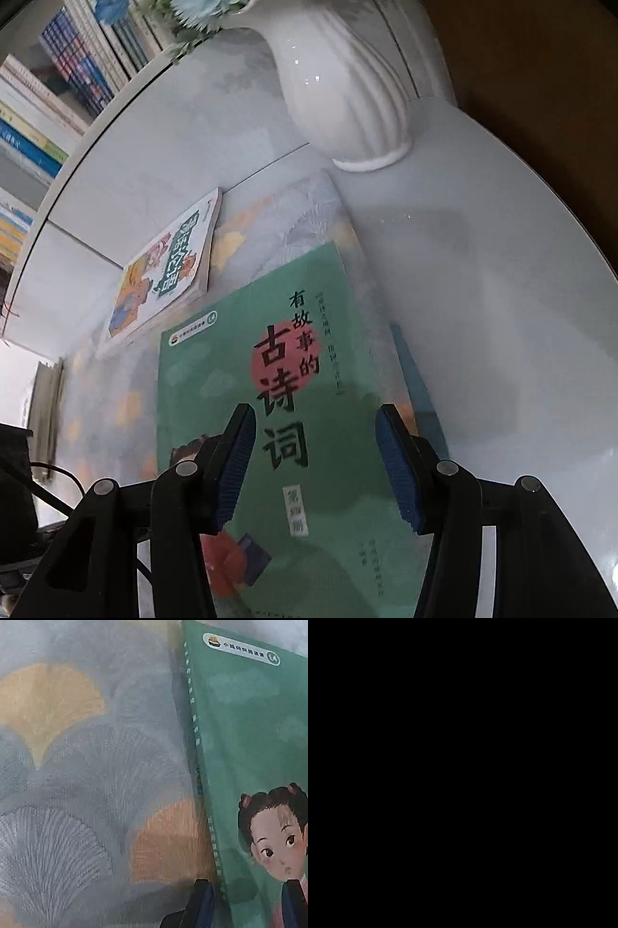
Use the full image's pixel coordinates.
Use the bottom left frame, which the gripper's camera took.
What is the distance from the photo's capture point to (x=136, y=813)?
5.54 inches

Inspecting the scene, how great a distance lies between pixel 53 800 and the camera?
0.13m

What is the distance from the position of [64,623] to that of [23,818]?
113mm

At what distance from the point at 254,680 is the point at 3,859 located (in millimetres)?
173

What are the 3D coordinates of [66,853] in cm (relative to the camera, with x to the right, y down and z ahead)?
(-4.0, 3.3, 12.5)

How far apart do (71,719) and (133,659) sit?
5.3cm

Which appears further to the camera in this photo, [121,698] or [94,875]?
[121,698]

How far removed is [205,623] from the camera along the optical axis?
200 millimetres

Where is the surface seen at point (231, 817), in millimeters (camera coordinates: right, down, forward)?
(38, 22, 146)

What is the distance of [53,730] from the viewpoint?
0.462 feet

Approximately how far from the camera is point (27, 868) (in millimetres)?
118

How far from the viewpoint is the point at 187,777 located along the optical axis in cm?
15.5

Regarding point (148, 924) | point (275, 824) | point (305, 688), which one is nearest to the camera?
point (148, 924)

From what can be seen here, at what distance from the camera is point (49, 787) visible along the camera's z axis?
0.434ft

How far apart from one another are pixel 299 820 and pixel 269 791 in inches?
1.05

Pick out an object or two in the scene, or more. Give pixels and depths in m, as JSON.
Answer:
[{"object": "patterned cloth", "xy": [3, 729], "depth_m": 0.133}, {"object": "green book", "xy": [298, 758], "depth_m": 0.173}]

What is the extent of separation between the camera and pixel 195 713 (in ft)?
0.52

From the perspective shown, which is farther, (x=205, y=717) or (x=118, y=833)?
(x=205, y=717)
